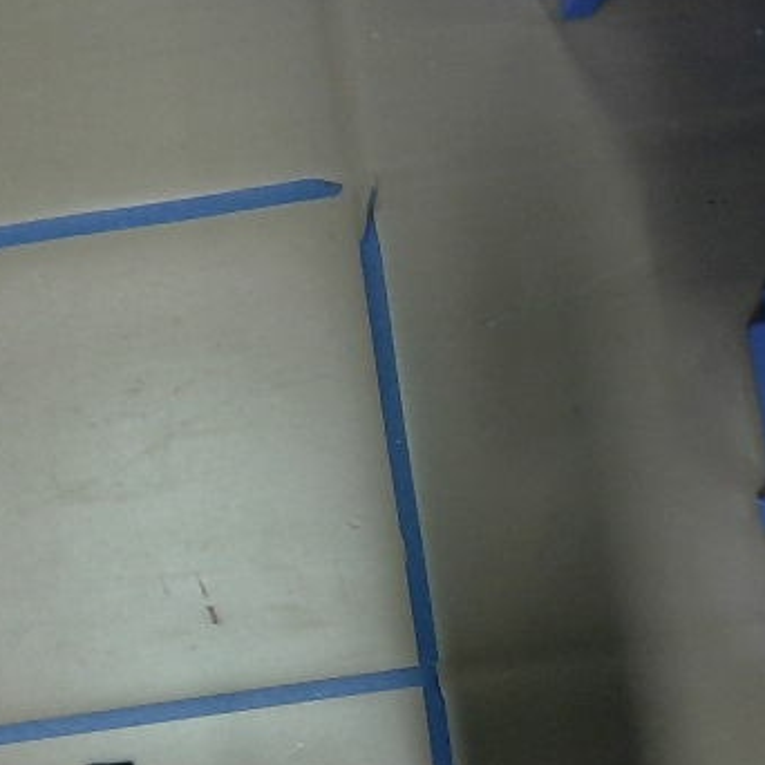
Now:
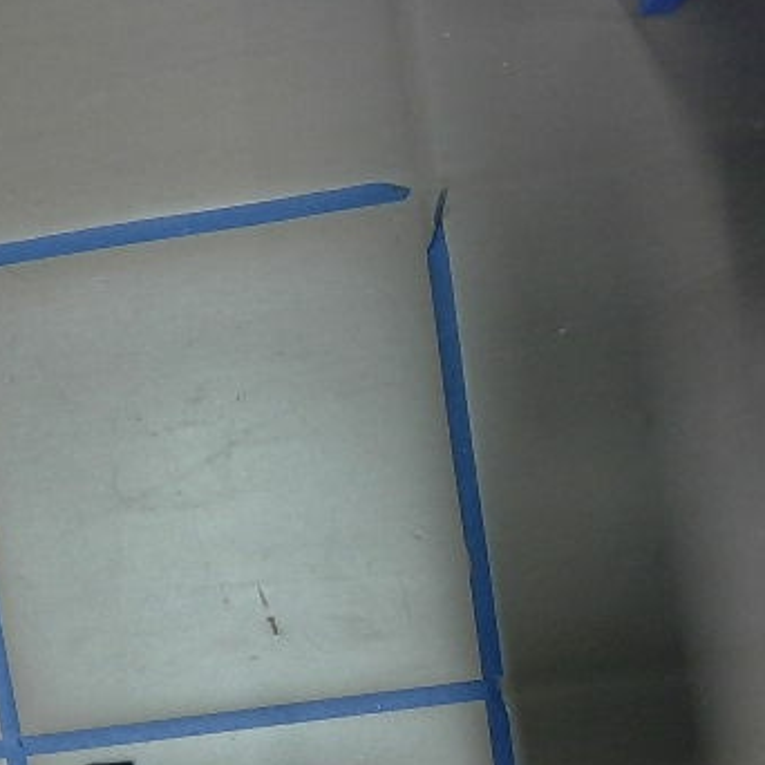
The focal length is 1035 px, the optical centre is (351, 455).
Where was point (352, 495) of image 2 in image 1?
[289, 485]
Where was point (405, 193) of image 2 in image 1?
[338, 189]
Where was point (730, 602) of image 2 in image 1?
[656, 586]
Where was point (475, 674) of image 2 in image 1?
[412, 660]
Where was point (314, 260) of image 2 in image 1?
[250, 255]
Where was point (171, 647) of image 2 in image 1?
[111, 638]
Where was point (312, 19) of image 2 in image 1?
[246, 19]
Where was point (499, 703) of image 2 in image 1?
[436, 688]
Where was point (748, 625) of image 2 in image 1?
[673, 607]
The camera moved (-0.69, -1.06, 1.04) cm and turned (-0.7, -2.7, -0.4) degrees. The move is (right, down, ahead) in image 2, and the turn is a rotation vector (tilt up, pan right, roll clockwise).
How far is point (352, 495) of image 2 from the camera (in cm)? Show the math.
In image 1: (289, 485)
Lens distortion: small
With the camera's turn undone = (289, 485) rotated by (0.7, 2.7, 0.4) degrees = (338, 472)
Shift in y = 472 − 495 = -23 px
Pixels from centre = 472 − 455 = 17 px
Depth = (focal length × move down − pixels from centre × move ahead) / shift = (1035 × (-1.06) − 17 × 1.04) / (-23) = (-1097.1 − 17.68) / (-23) = -1114.78 / (-23) = 48.5 cm
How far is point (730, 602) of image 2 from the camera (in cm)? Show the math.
In image 1: (656, 586)
Lens distortion: small
With the camera's turn undone = (656, 586) rotated by (0.7, 2.7, 0.4) degrees = (708, 577)
Shift in y = 577 − 602 = -25 px
Pixels from centre = 577 − 455 = 122 px
Depth = (focal length × move down − pixels from centre × move ahead) / shift = (1035 × (-1.06) − 122 × 1.04) / (-25) = (-1097.1 − 126.88) / (-25) = -1223.98 / (-25) = 49.0 cm
